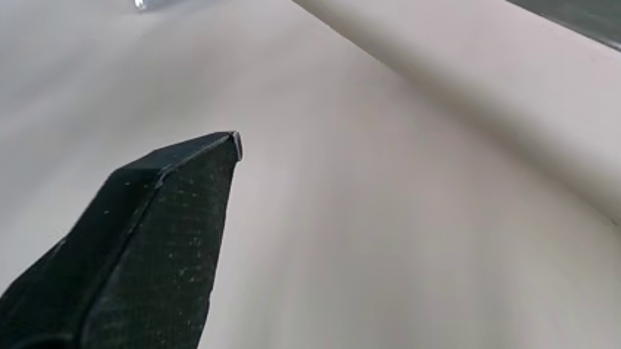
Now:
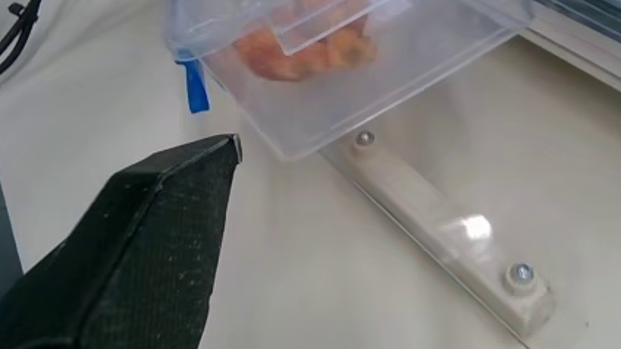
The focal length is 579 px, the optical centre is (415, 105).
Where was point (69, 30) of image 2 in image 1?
[16, 95]
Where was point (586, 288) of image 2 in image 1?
out of view
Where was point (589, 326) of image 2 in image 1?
out of view
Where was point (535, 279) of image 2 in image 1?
out of view
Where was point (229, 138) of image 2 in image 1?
on the gripper
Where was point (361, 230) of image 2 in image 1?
out of view
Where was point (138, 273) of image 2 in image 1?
on the gripper
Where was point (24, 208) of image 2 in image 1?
out of view
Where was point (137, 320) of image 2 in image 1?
on the gripper
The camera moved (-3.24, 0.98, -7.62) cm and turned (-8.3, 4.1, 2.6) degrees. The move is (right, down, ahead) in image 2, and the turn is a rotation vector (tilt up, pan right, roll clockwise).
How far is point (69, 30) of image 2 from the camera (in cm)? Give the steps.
Same point in image 1: (16, 95)
Lens distortion: small
Without the rotation = (16, 95) rotated by (8.3, -4.1, -2.6) degrees = (-55, 28)
Disparity in x = -55 - 69 = -124 px
Pixels from centre = -55 - 415 = -470 px
Depth = (focal length · move right - pixels from centre · move ahead) / disparity = (579 · (-3.24) - (-470) · (-7.62)) / (-124) = (-1875.96 - 3581.4) / (-124) = -5457.36 / (-124) = 44.0 cm
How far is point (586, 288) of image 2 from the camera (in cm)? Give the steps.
Same point in image 1: out of view, so can't triangulate
Estimated depth ≈ 23.9 cm
